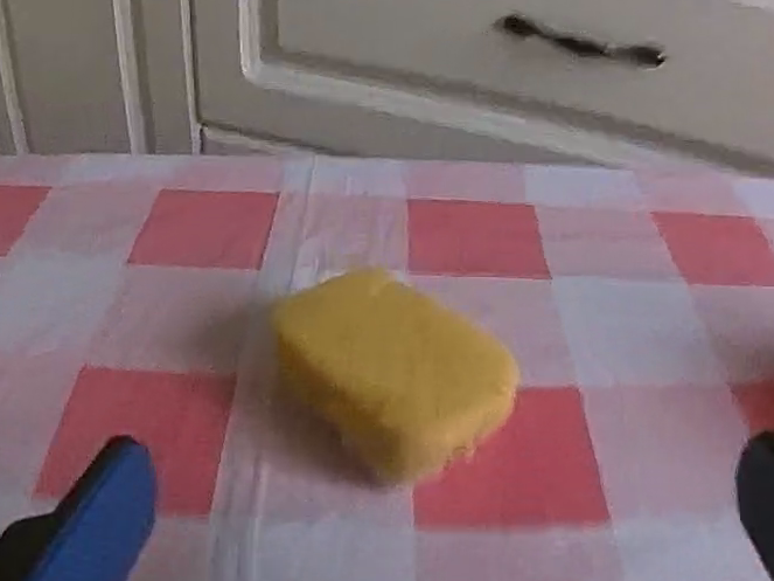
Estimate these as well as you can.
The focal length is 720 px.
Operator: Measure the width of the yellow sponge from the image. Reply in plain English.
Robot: Maybe 0.050 m.
